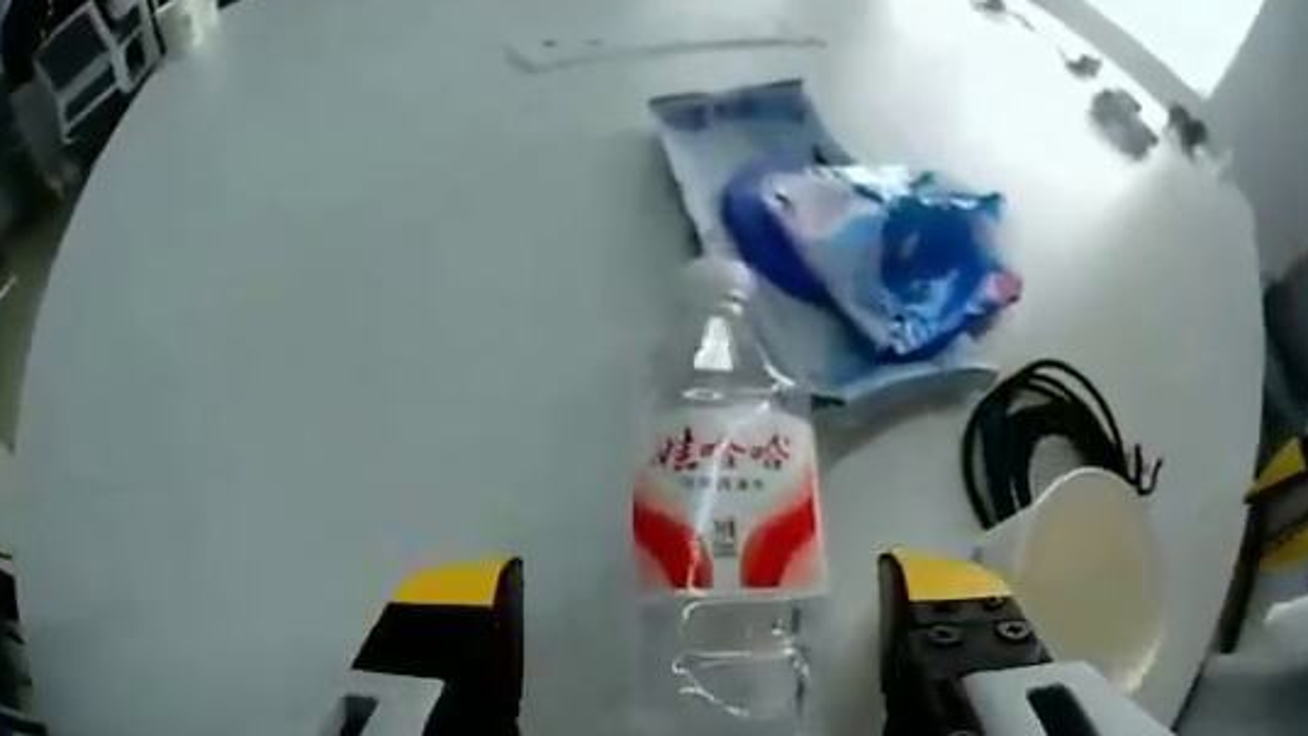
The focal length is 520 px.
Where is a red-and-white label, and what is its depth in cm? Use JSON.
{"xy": [724, 510], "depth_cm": 11.9}
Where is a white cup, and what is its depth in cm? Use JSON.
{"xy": [1077, 559], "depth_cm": 11.4}
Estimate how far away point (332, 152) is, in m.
0.247
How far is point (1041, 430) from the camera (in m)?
0.206
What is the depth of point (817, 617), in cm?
15.6
